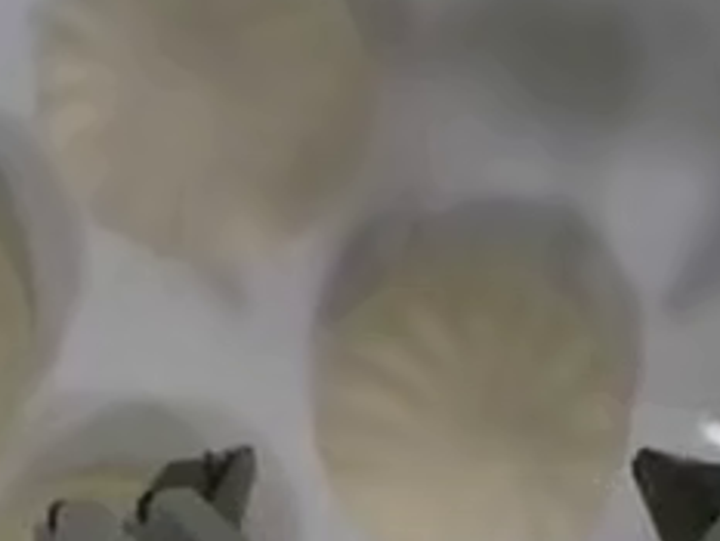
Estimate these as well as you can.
Q: What's the distance to the point at (563, 431) from the camera position in mm? No need to be exact.
A: 278
Q: Work out how far the point at (332, 41) is from the camera's viewpoint. (Unit: mm) No need to be exact.
A: 243
Q: What is the distance between the point at (251, 514) and the point at (563, 431), measured point to point in mm? No need to be exact.
A: 86
